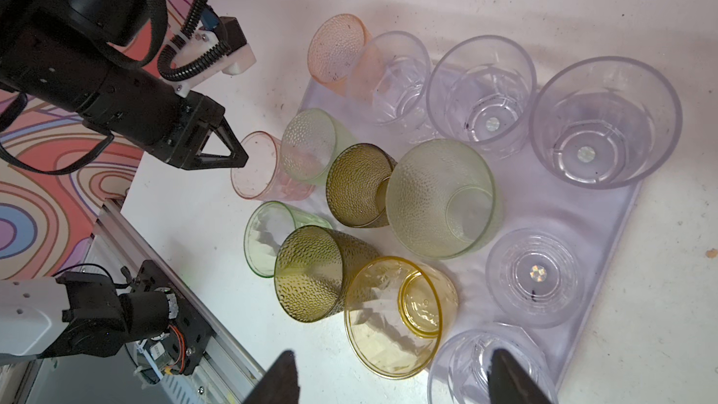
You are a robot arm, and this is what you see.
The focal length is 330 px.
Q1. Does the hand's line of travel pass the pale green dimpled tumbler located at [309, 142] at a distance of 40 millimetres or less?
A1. No.

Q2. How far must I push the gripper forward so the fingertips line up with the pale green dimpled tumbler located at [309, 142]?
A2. Something like 255 millimetres.

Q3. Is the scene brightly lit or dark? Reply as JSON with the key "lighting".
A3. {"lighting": "bright"}

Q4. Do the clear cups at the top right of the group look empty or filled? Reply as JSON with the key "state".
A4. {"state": "empty"}

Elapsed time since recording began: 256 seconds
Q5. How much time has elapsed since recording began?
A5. 256 seconds

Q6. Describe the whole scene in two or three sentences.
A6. A group of see-through cups in clear, green, olive, yellow and pinkish tints is gathered on and around a pale translucent tray on a white surface. Black and white robot arm parts with cables come in from the left, near a colourful swirling pattern. Two dark gripper fingertips show at the bottom edge.

